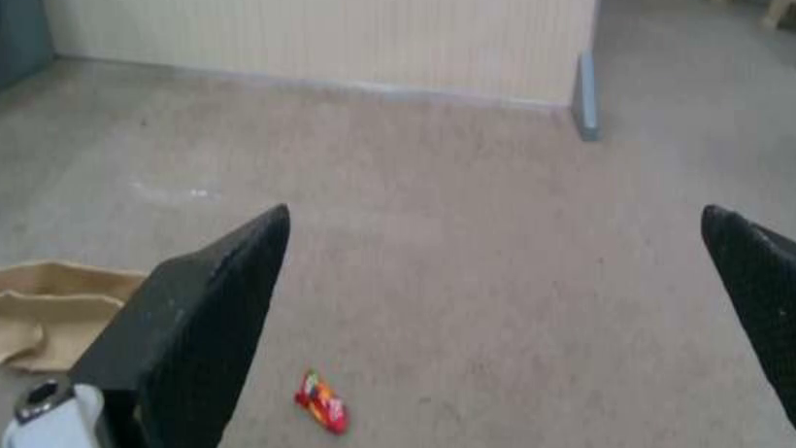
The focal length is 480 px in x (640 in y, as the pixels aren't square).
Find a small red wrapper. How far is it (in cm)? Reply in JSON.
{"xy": [321, 401], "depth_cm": 49.6}
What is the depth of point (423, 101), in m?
1.111
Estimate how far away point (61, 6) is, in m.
1.072
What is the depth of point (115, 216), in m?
0.704
